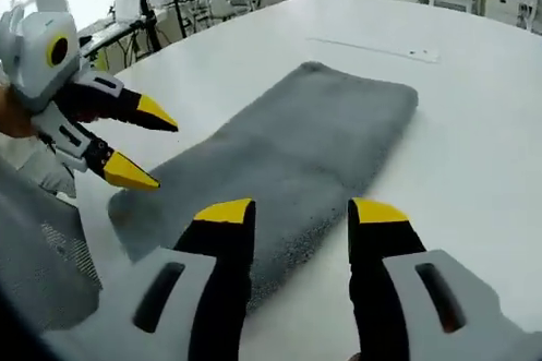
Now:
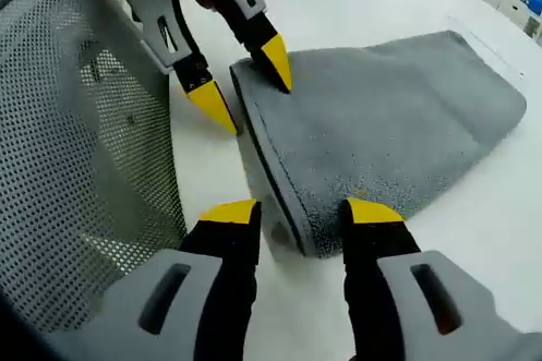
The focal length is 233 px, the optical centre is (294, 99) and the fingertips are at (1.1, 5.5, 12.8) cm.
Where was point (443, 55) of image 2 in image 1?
[297, 97]
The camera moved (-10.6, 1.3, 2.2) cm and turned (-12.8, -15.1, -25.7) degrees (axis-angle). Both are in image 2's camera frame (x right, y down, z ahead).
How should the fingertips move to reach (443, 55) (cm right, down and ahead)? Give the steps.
Match in image 1: (297, 97)
Lens distortion: too large to triangulate
Depth ≈ 26.5 cm
Right of the camera ≈ 20.2 cm
Down from the camera ≈ -6.0 cm
From the fingertips = (right, down, depth) - fingertips = (20.2, -6.0, 26.5) - (1.1, 5.5, 12.8) = (19.1, -11.5, 13.7) cm
Between the fingers? no
